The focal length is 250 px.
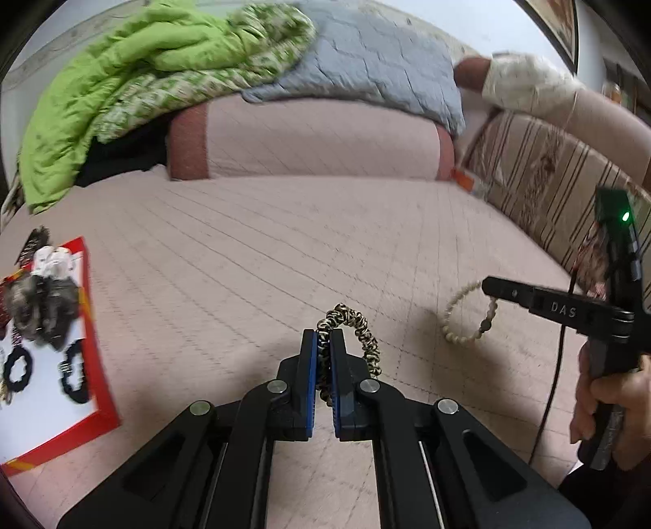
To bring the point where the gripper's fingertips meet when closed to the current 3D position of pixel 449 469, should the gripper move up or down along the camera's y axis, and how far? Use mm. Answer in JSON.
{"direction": "down", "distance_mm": 17}

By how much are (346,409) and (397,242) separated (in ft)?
1.057

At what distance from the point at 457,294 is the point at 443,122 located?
0.623 meters

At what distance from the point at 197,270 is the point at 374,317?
0.652 feet

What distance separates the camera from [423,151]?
0.610 meters

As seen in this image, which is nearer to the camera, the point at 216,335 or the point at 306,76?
the point at 216,335

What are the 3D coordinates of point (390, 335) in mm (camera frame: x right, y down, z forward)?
(66, 62, 234)

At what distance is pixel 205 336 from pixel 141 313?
7.8cm

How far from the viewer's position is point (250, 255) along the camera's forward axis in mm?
288

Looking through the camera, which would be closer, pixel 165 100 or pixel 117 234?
pixel 117 234

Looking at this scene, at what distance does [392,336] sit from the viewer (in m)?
0.234

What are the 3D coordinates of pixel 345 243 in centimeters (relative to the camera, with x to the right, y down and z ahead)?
(2.9, -3.9, 33.9)

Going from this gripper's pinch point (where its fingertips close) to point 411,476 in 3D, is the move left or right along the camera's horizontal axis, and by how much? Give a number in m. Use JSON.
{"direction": "right", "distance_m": 0.021}

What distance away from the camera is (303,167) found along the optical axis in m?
0.536

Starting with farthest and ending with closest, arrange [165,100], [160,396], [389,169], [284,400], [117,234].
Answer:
[389,169], [165,100], [117,234], [160,396], [284,400]

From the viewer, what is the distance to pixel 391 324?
0.805 ft

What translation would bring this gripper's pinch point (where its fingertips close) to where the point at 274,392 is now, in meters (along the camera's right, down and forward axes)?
(-0.017, 0.006, -0.054)

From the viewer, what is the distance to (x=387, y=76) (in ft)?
1.604

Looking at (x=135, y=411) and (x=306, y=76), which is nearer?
(x=135, y=411)

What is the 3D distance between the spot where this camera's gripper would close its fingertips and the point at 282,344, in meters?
0.091

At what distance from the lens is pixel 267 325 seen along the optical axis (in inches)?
8.69

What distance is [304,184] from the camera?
0.478 metres

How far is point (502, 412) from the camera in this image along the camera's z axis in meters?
0.168

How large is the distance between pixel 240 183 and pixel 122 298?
0.326m

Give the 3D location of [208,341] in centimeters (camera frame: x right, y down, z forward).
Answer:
(-10.0, 6.0, 19.5)

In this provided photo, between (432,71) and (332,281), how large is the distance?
29.66 inches

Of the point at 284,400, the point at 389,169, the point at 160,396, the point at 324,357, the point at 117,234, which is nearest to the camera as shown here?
the point at 284,400
